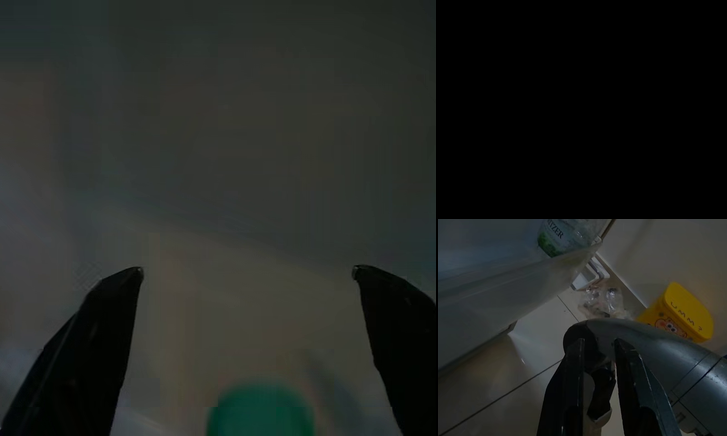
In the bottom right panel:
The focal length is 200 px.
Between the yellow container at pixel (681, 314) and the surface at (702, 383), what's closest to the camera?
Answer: The surface at (702, 383)
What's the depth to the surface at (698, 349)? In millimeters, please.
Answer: 220 mm
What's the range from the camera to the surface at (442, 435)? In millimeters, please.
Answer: 437 mm
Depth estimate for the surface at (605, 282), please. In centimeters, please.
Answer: 101.5 cm
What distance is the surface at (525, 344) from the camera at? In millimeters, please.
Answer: 655 mm
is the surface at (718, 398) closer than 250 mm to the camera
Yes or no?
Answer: Yes
